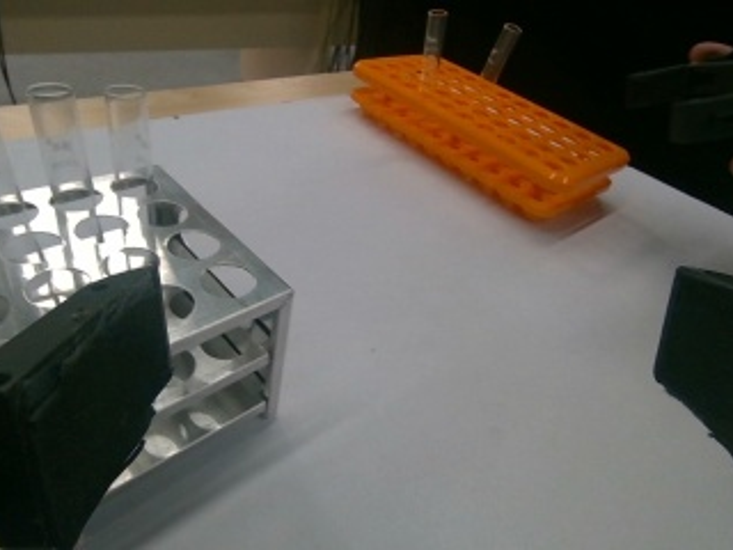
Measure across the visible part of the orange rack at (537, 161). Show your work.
Physical size: about 24.3 cm
Edges: (357, 73), (596, 193)
Size in the image = sqrt((596 - 357)^2 + (193 - 73)^2) = 267 px
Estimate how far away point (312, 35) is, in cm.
179.3
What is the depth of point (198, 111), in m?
0.483
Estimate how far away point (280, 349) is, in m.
0.193
